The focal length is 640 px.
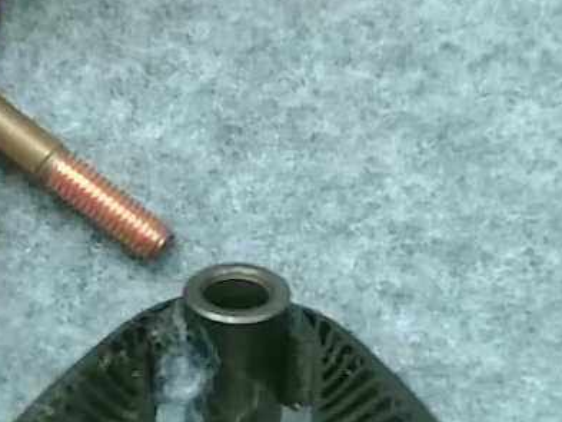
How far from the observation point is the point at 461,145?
0.444 feet

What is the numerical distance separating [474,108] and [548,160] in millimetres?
19

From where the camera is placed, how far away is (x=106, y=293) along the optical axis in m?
0.142

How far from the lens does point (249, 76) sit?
138 mm

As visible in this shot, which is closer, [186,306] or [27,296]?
[186,306]

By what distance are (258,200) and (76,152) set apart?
0.136ft

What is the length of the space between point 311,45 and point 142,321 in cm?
6.7

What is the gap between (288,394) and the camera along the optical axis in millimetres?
115

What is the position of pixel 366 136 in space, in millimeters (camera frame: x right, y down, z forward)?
(18, -16, 137)

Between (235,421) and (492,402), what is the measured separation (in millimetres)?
58

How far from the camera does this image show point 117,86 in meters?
0.140

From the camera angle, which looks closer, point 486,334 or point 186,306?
point 186,306

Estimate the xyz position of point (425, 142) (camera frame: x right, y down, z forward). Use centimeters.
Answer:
(3.0, -1.4, 13.6)

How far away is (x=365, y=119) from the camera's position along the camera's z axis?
0.137 metres

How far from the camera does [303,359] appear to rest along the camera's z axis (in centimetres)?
11.2

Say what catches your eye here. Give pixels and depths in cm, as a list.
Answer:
- sleeve (233, 366): 10.8 cm

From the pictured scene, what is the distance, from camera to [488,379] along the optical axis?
0.448 feet
